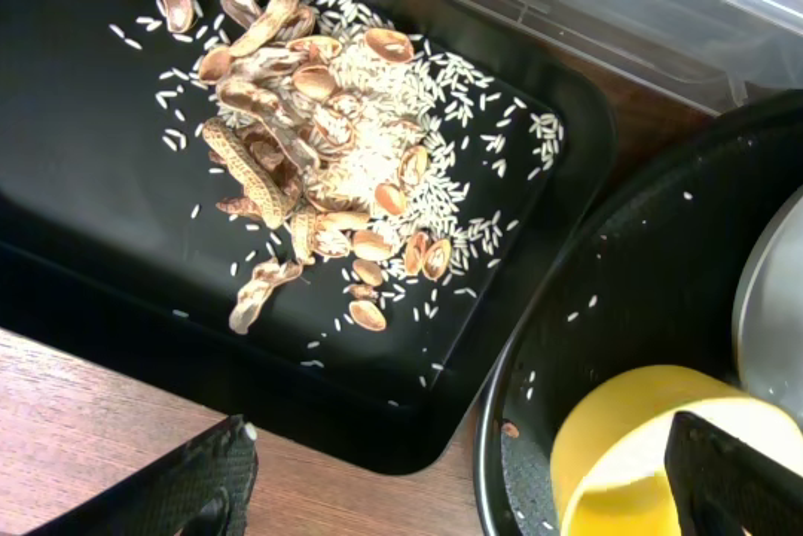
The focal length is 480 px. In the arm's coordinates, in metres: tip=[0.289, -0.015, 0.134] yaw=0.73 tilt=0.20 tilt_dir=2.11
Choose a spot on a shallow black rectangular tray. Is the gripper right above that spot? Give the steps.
Shallow black rectangular tray: pixel (104, 259)
Spot straight below the gripper: (451, 266)
Error right in the image ≈ -0.159 m
Error up in the image ≈ 0.004 m
Image right, in the arm's axes = (cos(yaw), sin(yaw)) = (cos(0.73), sin(0.73)) = (0.745, 0.667)
Image up, in the arm's axes = (-sin(yaw), cos(yaw)) = (-0.667, 0.745)
Move = error right * image right + error up * image up = -0.159 * (0.745, 0.667) + 0.004 * (-0.667, 0.745) = (-0.121, -0.103) m
Goal = tip + move = (0.289, -0.015) + (-0.121, -0.103) = (0.168, -0.118) m
Length of the move = sqrt((-0.121)^2 + (-0.103)^2) = 0.159 m
Lined up (within 0.02 m)? 0.159 >= 0.02, so no
